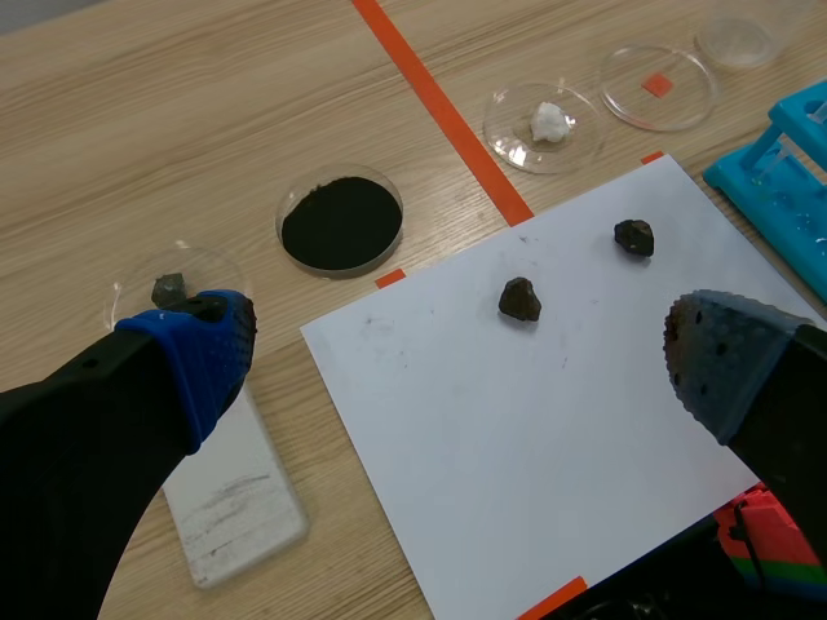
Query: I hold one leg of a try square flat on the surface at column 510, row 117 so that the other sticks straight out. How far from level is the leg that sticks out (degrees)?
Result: 90°
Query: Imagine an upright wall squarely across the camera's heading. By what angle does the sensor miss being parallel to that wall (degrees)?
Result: 65°
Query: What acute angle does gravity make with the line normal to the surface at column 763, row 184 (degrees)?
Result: 4°
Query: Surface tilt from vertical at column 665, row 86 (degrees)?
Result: 90°
